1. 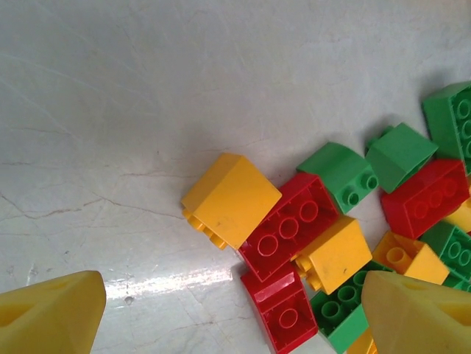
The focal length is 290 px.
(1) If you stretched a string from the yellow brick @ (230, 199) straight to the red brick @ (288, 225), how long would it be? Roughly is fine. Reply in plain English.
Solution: It comes to 5 centimetres.
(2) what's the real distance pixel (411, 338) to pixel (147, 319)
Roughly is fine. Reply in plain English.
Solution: I'd say 14 centimetres.
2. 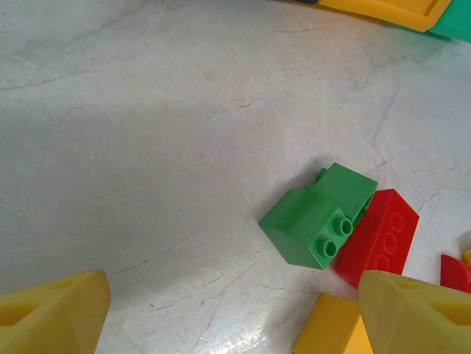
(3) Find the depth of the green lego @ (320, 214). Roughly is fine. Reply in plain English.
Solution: Looks like 15 centimetres.
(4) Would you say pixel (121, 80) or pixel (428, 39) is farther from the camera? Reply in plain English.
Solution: Pixel (428, 39) lies farther out.
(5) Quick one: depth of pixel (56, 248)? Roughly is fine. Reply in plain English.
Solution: Approximately 12 centimetres.
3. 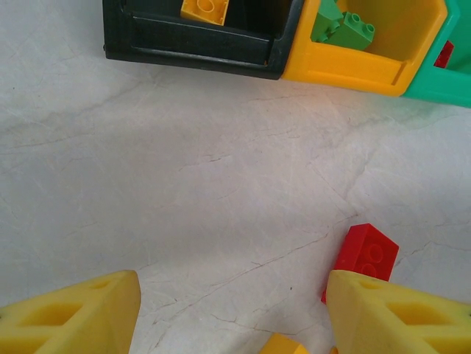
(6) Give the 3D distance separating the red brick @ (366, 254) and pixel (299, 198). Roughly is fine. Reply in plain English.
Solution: 6 centimetres or so.
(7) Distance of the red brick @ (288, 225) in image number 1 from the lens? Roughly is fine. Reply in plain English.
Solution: 17 centimetres.
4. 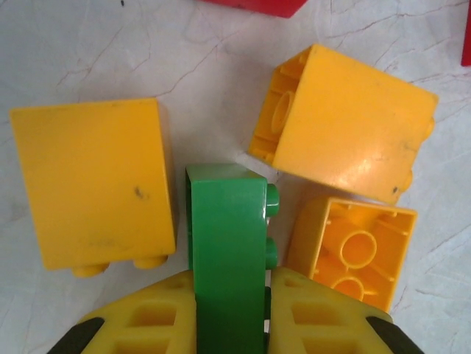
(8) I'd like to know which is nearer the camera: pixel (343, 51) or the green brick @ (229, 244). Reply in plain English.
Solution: The green brick @ (229, 244).
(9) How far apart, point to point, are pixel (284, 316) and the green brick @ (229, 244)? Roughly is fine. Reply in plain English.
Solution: They're about 2 centimetres apart.
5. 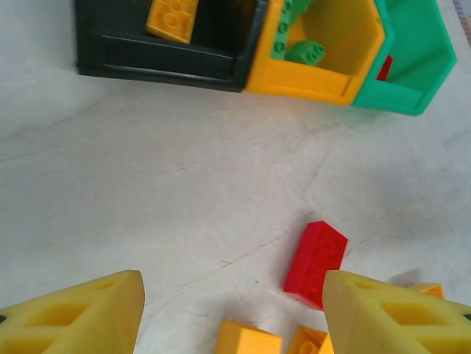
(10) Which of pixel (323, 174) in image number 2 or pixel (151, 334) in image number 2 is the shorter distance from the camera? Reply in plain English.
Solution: Looks like pixel (151, 334) in image number 2.
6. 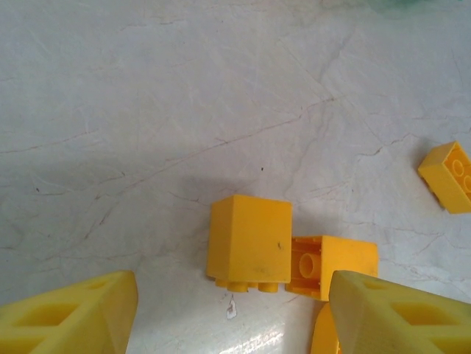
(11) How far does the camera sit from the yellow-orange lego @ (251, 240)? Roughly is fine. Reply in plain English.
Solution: About 13 centimetres.
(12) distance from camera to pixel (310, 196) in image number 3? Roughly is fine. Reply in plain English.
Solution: Somewhere near 23 centimetres.
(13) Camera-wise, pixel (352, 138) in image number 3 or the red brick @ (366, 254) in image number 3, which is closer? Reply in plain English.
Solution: The red brick @ (366, 254) in image number 3 is nearer.
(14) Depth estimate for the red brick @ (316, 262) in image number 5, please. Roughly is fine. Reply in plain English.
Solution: It's about 23 centimetres away.
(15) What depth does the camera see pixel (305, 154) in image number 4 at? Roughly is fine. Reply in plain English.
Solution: It's roughly 7 centimetres from the lens.
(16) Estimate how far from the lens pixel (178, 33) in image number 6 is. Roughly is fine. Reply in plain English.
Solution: The depth is 17 centimetres.
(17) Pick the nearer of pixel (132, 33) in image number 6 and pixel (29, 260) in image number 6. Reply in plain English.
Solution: Going with pixel (29, 260) in image number 6.
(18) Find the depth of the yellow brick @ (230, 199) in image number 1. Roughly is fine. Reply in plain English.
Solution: It's about 14 centimetres away.
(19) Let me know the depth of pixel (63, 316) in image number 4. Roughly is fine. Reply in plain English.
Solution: Maybe 10 centimetres.
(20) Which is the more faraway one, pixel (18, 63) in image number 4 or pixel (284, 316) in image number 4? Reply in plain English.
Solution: Pixel (18, 63) in image number 4, by depth.
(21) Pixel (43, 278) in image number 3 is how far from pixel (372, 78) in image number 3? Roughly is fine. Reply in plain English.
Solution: Just about 27 centimetres.
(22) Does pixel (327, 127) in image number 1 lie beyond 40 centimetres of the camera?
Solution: No.
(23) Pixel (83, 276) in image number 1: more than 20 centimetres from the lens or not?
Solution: No.
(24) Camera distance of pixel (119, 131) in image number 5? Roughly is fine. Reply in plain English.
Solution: Its depth is about 21 centimetres.
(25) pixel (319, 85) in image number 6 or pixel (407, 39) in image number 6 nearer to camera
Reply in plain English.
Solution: Pretty sure it's pixel (319, 85) in image number 6.
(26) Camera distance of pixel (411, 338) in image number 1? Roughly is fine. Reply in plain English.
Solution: About 7 centimetres from the camera.
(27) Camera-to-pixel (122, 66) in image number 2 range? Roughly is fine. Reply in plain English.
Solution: It's roughly 14 centimetres from the lens.
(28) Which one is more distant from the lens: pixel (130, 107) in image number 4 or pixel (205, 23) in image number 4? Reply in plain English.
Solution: Pixel (205, 23) in image number 4, I'd say.
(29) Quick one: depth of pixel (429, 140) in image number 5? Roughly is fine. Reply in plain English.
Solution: Its depth is about 39 centimetres.
